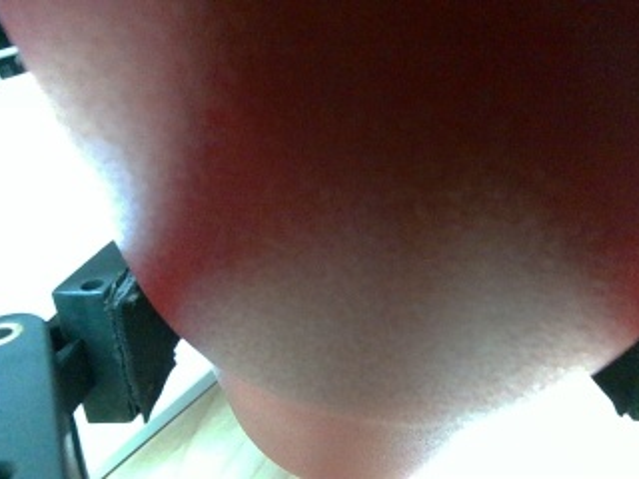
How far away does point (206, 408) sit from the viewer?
0.171 metres

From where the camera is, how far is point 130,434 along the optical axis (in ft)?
0.535

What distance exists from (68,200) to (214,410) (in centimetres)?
16.4

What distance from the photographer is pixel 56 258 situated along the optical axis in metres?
0.226

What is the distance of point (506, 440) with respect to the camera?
163 mm

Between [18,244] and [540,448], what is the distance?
0.868ft

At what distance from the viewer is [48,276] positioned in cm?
21.8

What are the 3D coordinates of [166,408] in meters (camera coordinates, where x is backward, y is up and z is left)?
(-0.171, -0.066, 0.059)

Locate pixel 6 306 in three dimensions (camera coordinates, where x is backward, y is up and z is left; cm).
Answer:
(-20.5, -3.1, 14.5)

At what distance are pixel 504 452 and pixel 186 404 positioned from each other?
0.123 m

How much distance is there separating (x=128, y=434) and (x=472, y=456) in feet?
0.421

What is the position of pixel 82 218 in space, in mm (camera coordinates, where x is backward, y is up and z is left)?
(-247, 12, 132)

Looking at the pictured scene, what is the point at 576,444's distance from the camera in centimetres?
16.1

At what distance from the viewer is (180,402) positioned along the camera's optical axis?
0.565 feet

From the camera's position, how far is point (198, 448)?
16.1cm

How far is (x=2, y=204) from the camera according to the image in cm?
25.7
